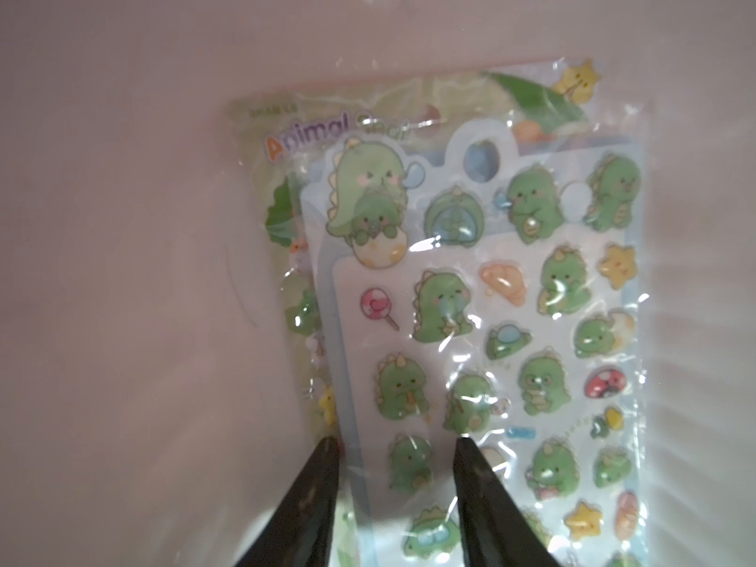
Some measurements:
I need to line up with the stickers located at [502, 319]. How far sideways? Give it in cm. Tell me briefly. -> Close to 3.4 cm right.
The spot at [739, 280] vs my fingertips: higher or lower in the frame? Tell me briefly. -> The spot at [739, 280] is higher in the frame.
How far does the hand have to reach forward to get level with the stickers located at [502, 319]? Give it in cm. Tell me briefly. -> 2.1 cm from the fingertips.
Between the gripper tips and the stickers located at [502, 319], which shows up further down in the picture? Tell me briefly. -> In the picture, the gripper tips appear further down.
